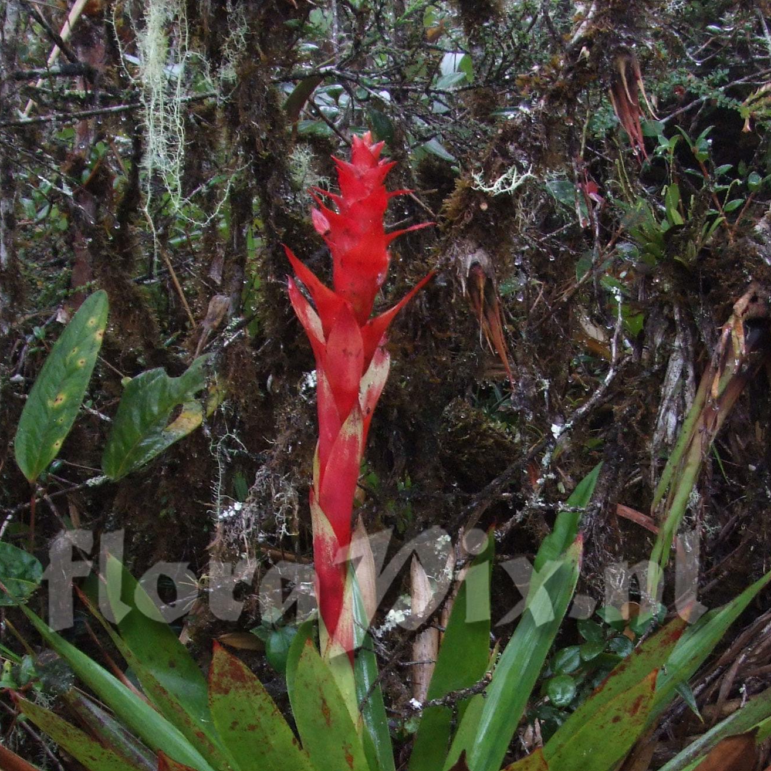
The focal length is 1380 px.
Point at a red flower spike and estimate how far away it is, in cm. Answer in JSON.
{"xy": [346, 360], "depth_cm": 111.2}
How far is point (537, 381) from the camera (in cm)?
154.0
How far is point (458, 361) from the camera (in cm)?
149.4
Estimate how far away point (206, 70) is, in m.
1.409
